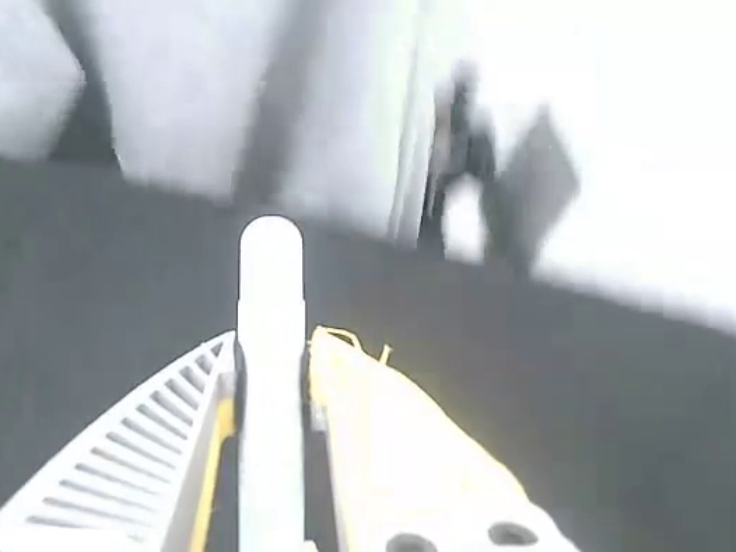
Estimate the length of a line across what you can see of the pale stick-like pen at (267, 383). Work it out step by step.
True size ≈ 1.1 cm
Opposite edges: (245, 383), (300, 383)
Apparent size = 300 - 245 = 55 px
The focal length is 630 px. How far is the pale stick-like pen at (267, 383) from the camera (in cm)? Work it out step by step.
Distance = focal length · true size / apparent size = 630 · 1.1 / 55 = 12.6 cm
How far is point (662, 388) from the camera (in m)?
0.396
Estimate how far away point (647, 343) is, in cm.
41.7
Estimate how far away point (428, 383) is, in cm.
34.8
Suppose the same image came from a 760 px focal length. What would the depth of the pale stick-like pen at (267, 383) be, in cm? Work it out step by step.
Distance = focal length · true size / apparent size = 760 · 1.1 / 55 = 15.2 cm
